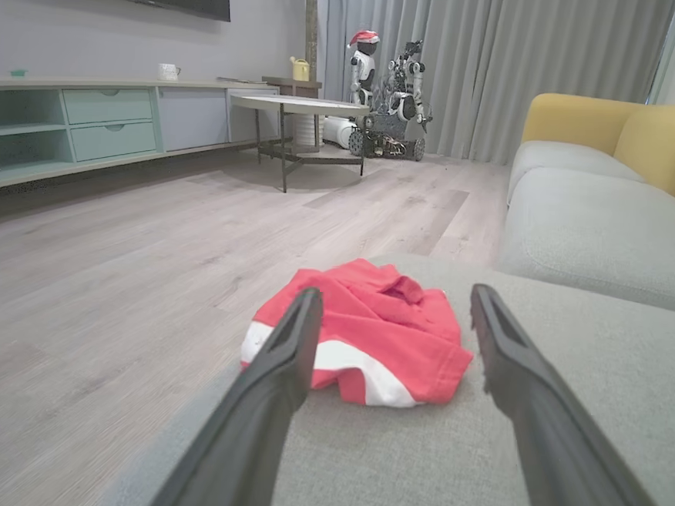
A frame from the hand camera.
measured depth of the garment near (378,326) = 31.5 centimeters
depth offset the spot at pixel (104,333) relative to the spot at pixel (546,474) = 92.0 centimeters
the TV cabinet near (109,117) depth = 182.6 centimeters
camera range to the spot at pixel (504,474) = 23.1 centimeters
the spot at pixel (598,372) distance from lens = 30.7 centimeters
the spot at pixel (581,109) depth estimate = 241.9 centimeters
